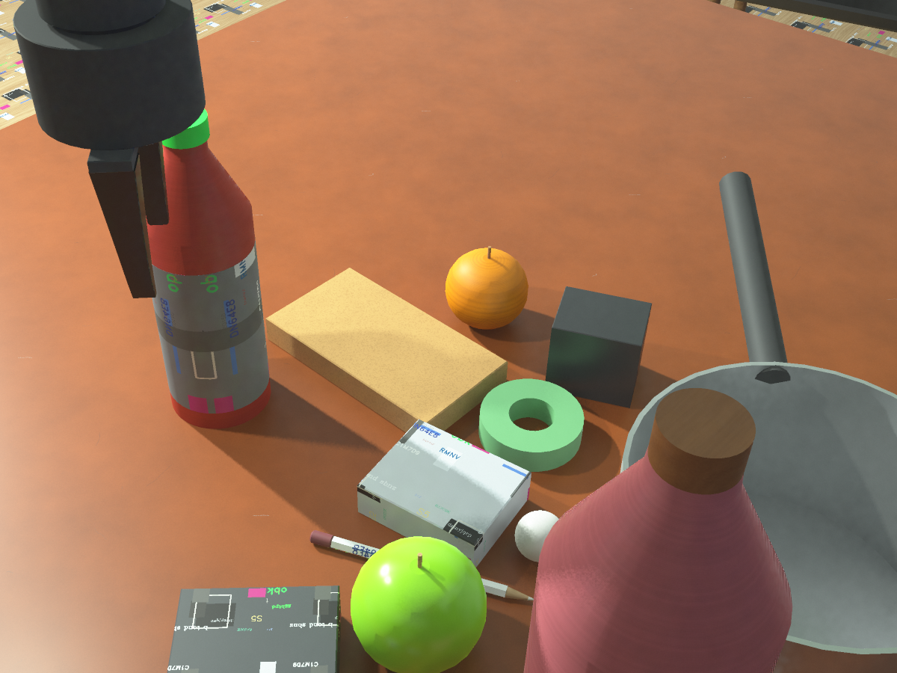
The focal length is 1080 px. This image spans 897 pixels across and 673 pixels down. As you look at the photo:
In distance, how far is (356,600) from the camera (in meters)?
0.587

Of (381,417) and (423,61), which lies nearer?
(381,417)

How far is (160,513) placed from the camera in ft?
2.270

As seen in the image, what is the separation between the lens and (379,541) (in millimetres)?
680

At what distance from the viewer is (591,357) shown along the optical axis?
757 millimetres

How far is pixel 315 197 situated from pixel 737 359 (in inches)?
15.57

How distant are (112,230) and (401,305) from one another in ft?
1.151

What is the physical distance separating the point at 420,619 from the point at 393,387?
22.1 centimetres

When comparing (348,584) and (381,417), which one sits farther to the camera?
(381,417)

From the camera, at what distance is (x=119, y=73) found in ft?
1.481

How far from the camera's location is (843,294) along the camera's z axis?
2.910ft

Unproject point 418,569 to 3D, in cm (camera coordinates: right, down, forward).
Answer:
(-1.6, 12.4, 57.9)

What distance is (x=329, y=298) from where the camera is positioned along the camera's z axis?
2.717ft

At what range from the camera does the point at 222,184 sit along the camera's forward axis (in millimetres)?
653

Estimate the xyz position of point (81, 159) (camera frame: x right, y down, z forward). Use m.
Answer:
(-0.341, -0.164, 1.007)

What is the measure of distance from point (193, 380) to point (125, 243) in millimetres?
233

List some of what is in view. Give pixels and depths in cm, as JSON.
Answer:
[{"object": "box", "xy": [444, 490], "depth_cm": 67.8}]

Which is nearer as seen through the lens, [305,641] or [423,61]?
[305,641]
